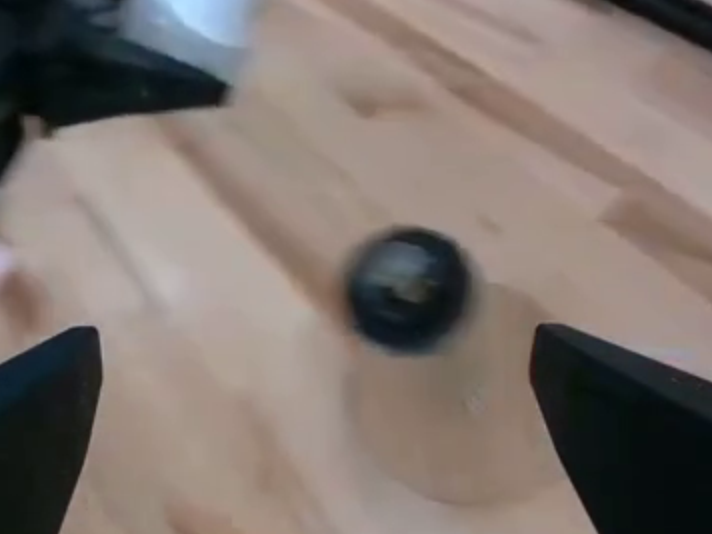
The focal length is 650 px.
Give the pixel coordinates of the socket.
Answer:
[405, 281]

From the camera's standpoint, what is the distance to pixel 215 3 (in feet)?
0.881

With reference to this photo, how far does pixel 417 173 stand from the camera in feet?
1.741

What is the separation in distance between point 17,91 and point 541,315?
35.6 cm

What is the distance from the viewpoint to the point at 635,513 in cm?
8.8

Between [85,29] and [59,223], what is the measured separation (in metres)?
0.434

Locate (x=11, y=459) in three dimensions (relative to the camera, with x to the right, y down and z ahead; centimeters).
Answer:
(-4.1, 2.3, 7.3)

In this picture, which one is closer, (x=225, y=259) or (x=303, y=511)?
(x=303, y=511)

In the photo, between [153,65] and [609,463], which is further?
[153,65]

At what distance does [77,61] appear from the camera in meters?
0.235

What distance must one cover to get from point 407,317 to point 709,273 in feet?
0.905

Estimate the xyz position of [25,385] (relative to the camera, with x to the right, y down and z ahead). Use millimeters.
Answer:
(-42, 15, 78)

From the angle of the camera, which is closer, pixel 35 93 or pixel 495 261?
pixel 35 93

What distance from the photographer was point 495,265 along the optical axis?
48.3 cm

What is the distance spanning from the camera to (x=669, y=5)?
51.8 centimetres

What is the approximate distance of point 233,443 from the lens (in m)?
0.481

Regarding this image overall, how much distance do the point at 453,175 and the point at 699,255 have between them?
17.5cm

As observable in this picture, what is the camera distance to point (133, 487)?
0.489 meters
